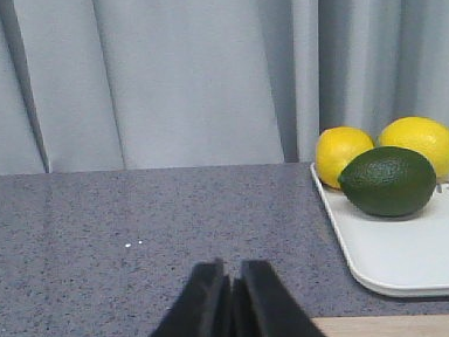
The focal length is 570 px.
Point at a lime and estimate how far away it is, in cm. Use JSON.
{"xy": [387, 180], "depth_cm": 51.5}
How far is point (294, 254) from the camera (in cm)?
49.6
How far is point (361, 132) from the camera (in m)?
0.604
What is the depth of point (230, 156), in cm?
69.1
